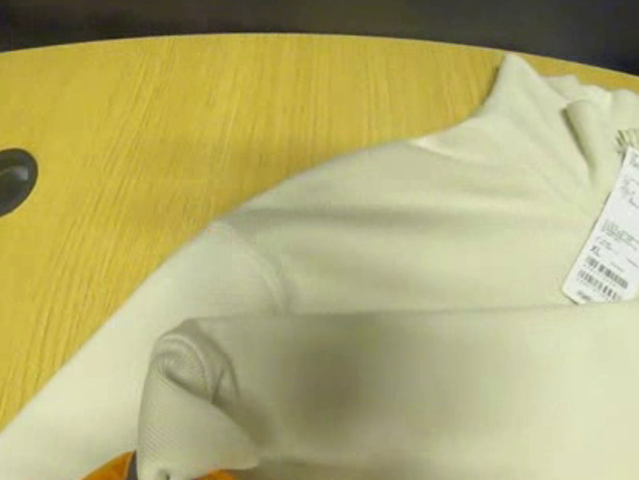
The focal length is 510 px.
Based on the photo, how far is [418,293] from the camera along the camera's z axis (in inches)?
8.68

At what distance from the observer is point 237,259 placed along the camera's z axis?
0.730 feet

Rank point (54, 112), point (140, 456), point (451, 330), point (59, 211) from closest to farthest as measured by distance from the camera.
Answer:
point (140, 456) → point (451, 330) → point (59, 211) → point (54, 112)

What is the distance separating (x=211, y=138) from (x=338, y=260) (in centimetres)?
11.9

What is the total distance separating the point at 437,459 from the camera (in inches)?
7.16

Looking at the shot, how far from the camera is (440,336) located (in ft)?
0.679

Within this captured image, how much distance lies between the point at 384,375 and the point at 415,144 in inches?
5.49

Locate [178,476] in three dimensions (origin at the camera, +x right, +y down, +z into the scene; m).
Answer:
(-0.034, 0.074, 0.118)

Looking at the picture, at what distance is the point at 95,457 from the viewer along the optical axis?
0.175 meters

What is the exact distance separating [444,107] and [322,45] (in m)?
0.099

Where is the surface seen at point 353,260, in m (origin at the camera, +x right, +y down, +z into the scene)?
(0.016, 0.011, 0.227)

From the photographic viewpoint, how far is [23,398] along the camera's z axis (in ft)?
0.647

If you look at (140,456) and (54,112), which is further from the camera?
(54,112)

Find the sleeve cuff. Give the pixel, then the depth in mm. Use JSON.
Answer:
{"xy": [181, 412], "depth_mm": 138}

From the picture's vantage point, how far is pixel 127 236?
0.247 metres

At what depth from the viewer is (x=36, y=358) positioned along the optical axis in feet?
0.686

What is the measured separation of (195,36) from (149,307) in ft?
0.785
